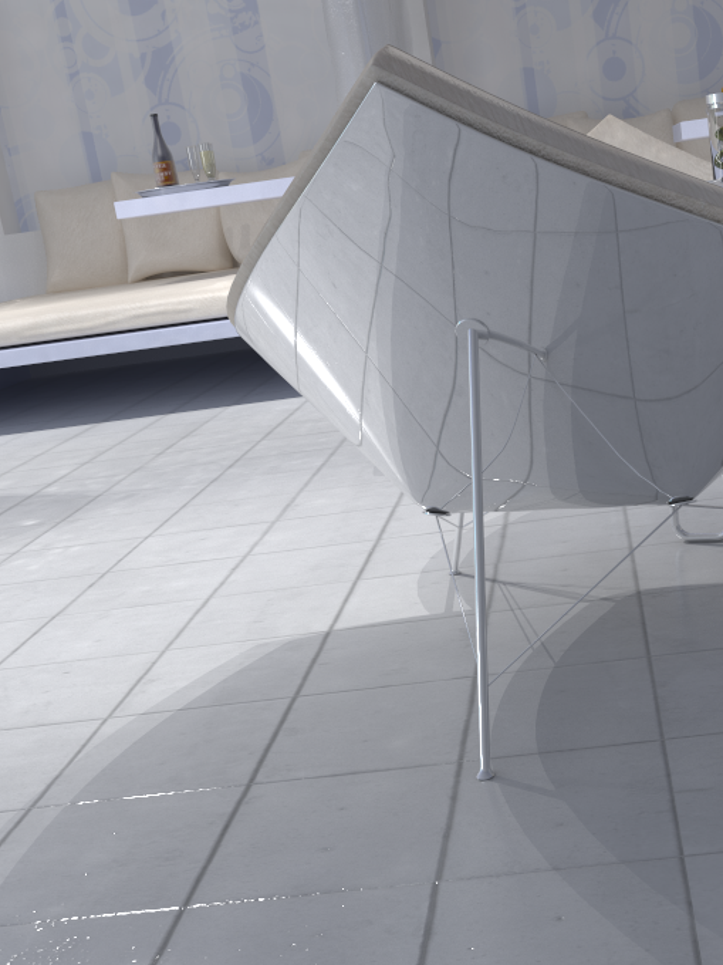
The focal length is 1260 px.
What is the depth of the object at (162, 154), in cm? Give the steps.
Edge pixels: (155, 113), (168, 186)
Actual span: about 30.0 cm
Span in the image = sqrt((168 - 155)^2 + (186 - 113)^2) = 74 px
Depth = focal length * actual span / span in the image = 1260 * 30.0 / 74 = 510.8 cm
